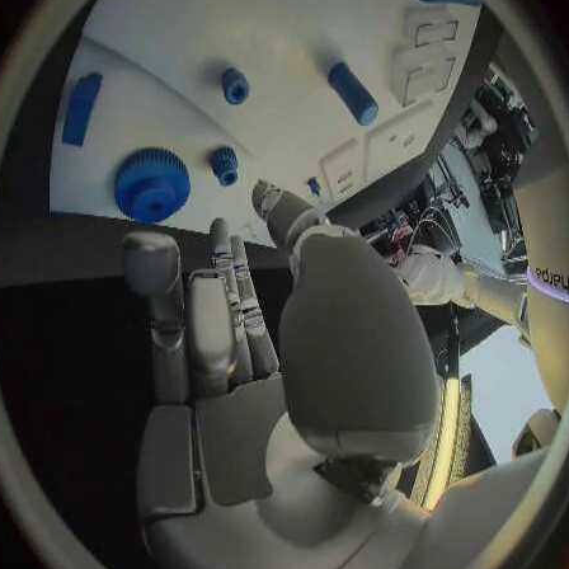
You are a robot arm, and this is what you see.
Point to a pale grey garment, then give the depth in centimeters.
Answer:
Pale grey garment not visible.
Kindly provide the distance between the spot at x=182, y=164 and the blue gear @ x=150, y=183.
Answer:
2.9 cm.
